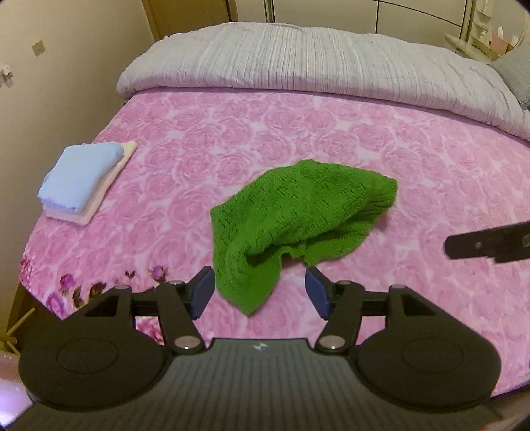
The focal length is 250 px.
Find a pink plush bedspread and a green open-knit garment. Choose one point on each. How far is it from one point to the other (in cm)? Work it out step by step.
Pink plush bedspread: at (462, 177), depth ~ 56.6 cm
Green open-knit garment: at (311, 211), depth ~ 46.4 cm
Gap across the image ~ 53.8 cm
Depth gap = 56.6 - 46.4 = 10.2 cm
Total distance = sqrt(gap across the image**2 + depth gap**2) = sqrt(53.8**2 + 10.2**2) = 54.8 cm
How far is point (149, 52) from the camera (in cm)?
96.2
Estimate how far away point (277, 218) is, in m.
0.45
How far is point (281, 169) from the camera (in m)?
0.53
